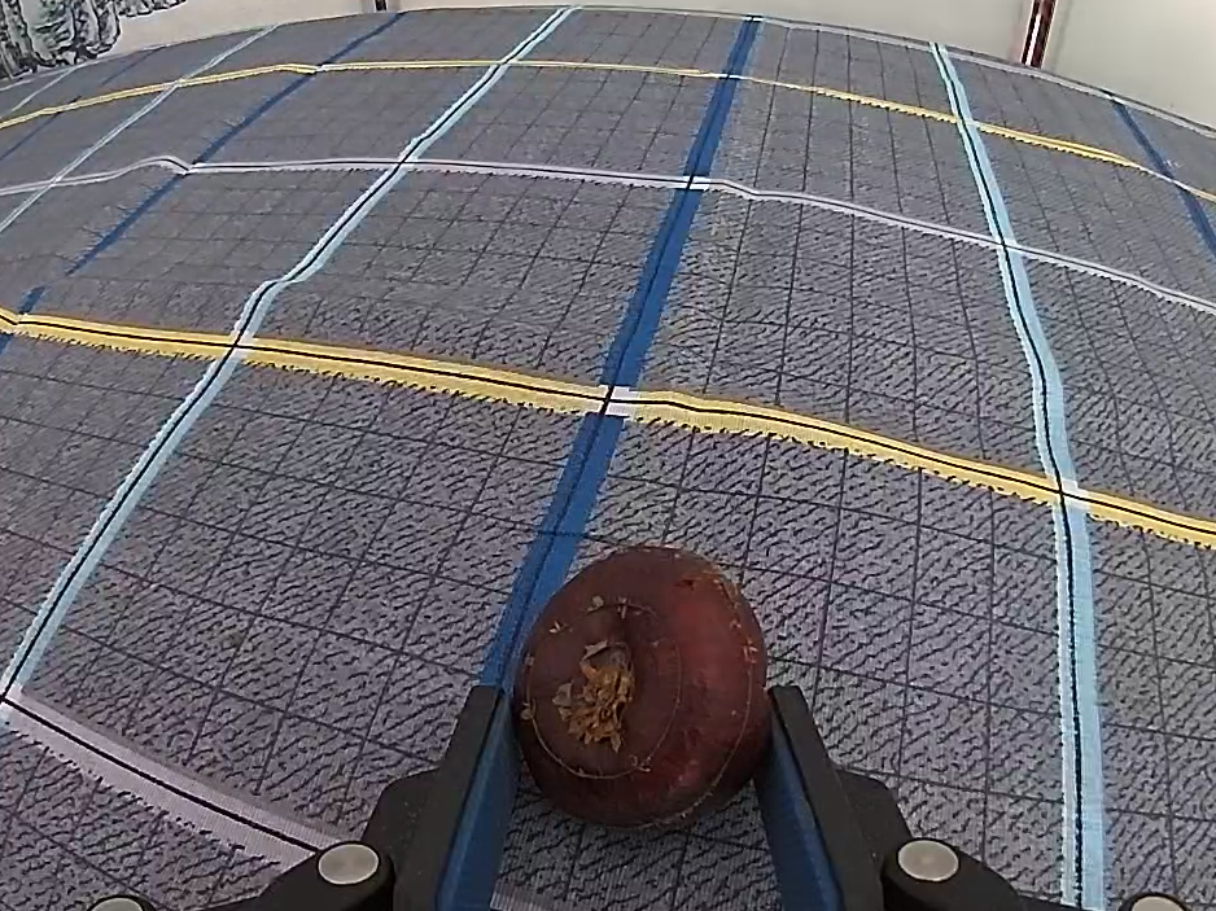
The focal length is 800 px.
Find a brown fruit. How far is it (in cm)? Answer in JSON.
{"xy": [639, 691], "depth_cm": 10.5}
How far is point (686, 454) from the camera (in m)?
0.17
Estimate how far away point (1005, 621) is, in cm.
14.0
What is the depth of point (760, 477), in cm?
16.2
